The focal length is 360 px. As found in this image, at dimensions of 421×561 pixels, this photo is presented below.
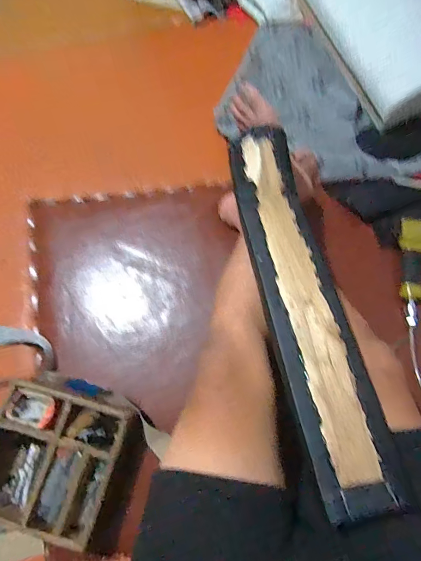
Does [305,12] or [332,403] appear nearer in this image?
[332,403]

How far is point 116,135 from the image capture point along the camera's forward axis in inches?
40.04

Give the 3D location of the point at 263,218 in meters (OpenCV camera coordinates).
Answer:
(0.087, -0.100, 0.590)

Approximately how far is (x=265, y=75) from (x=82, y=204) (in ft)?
1.82

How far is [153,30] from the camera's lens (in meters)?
1.03

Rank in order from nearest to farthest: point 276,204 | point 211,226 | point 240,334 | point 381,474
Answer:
point 381,474 < point 240,334 < point 276,204 < point 211,226

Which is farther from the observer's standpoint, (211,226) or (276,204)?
(211,226)

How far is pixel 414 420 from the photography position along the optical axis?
1.535 feet

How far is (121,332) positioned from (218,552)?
1.444 feet

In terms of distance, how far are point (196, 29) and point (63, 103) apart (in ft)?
1.35

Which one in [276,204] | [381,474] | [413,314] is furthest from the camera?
[413,314]

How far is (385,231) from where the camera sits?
780mm

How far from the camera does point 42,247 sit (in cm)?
82.1

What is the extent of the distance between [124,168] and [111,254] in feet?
0.99

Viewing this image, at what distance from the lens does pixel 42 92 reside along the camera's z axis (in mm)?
953

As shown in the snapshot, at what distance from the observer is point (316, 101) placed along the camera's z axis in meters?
0.90

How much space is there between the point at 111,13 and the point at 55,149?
16.36 inches

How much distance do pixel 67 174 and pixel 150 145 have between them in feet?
0.76

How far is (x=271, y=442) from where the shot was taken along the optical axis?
46.3 centimetres

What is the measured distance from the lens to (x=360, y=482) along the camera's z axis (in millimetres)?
402

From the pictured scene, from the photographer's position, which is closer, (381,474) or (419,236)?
(381,474)

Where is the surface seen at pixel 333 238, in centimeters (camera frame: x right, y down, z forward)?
(29.3, -9.9, 84.8)

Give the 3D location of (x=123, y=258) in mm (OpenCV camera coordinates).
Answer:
(-186, -47, 804)
